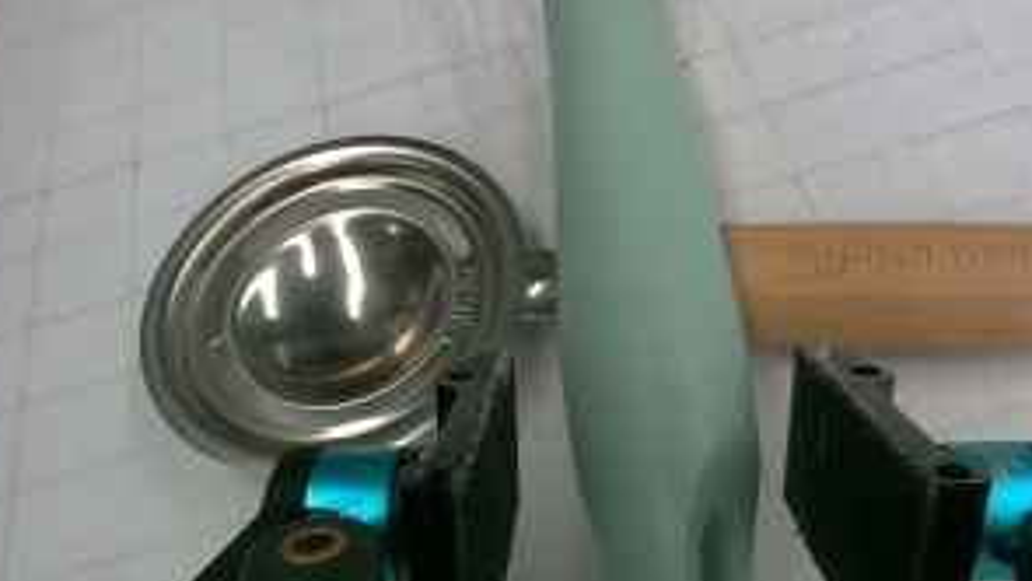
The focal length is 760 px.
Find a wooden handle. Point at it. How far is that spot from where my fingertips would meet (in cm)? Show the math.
Where the fingertips would meet: pixel (638, 427), depth ≈ 11.2 cm
Wooden handle: pixel (974, 285), depth ≈ 11.8 cm
Ahead = object depth - fingertip depth = 11.8 - 11.2 = 0.6 cm
Right of the fingertips ≈ 5.3 cm
Down from the fingertips ≈ -2.2 cm
Straight-line distance = √(ahead² + right² + down²) = √(0.6² + 5.3² + (-2.2)²) = 5.8 cm
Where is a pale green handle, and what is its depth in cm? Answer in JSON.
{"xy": [648, 316], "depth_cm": 8.2}
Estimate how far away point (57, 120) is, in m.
0.194
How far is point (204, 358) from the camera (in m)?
0.140
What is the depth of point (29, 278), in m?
0.172
